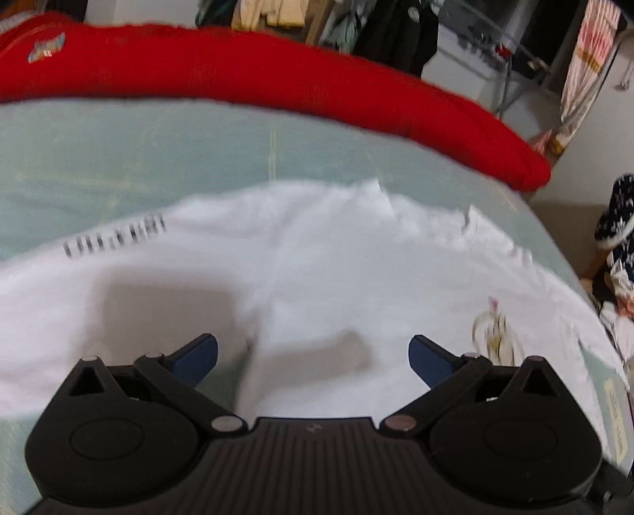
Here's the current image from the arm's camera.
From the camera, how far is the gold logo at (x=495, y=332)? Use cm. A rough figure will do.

24 cm

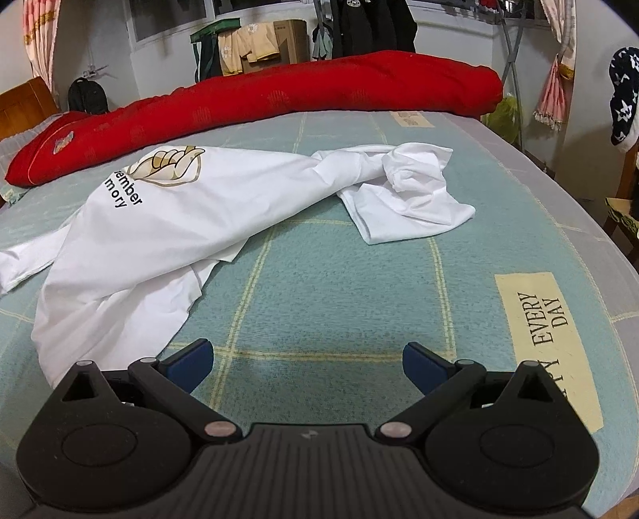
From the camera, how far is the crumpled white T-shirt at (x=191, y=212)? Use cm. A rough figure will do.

23 cm

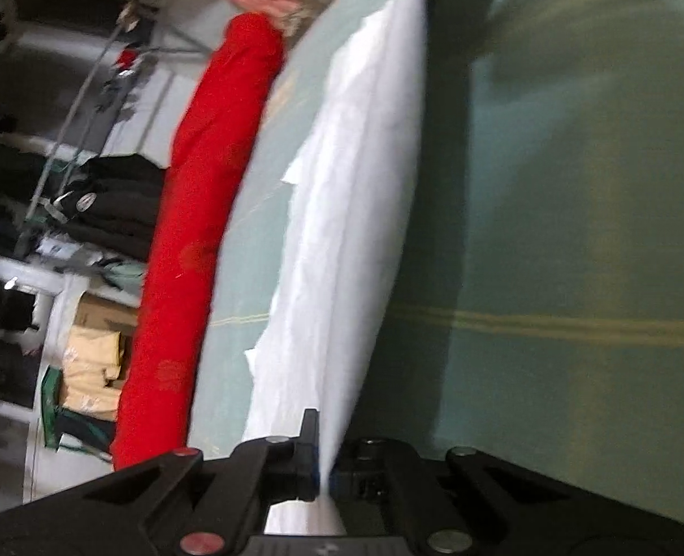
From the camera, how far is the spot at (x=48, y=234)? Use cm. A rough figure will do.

145 cm

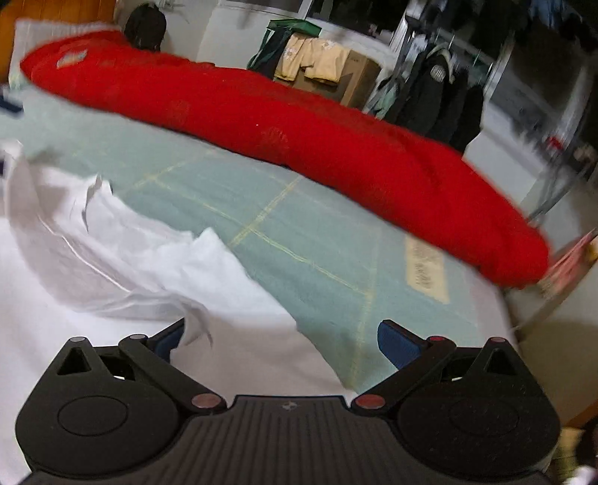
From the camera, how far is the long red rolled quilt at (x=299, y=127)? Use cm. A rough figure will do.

42 cm

